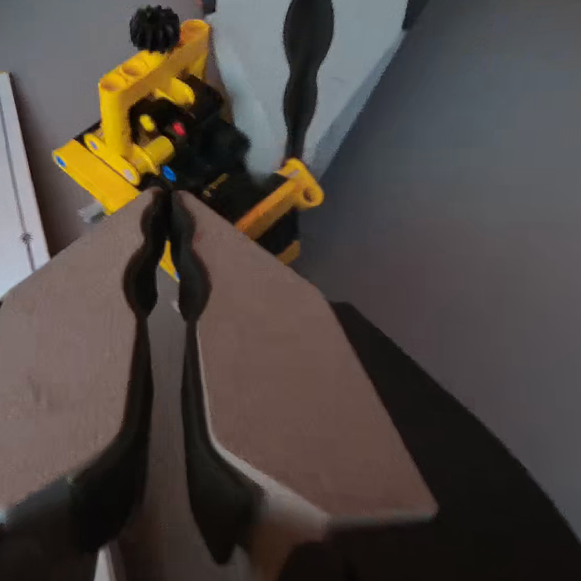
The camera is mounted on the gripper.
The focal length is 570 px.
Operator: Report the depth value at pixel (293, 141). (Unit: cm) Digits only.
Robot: 17.9
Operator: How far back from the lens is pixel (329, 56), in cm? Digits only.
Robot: 17.0
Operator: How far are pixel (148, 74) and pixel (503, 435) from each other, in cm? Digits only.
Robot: 15.1
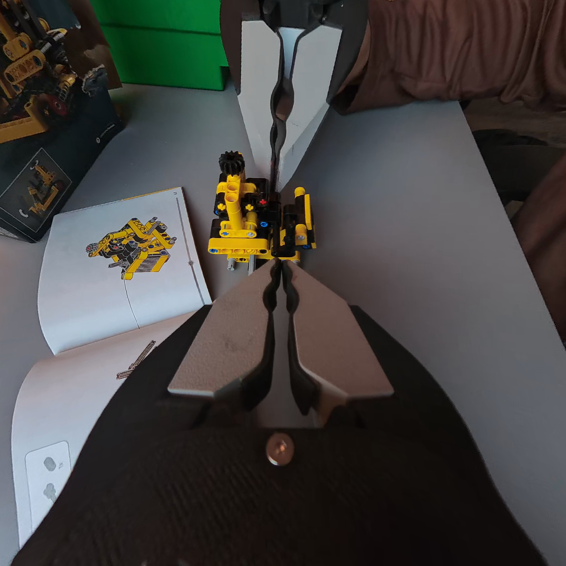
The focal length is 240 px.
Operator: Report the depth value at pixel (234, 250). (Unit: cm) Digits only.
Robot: 15.7
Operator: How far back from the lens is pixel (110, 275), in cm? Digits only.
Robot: 16.3
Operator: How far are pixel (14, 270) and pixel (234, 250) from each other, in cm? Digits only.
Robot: 16.5
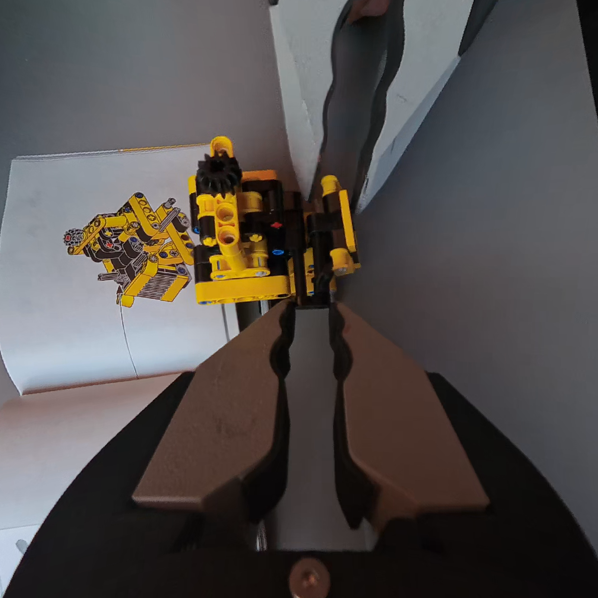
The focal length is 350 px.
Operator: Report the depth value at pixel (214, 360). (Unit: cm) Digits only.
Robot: 9.8
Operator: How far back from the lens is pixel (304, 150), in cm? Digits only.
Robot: 14.5
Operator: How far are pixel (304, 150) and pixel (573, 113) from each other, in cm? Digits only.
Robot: 18.3
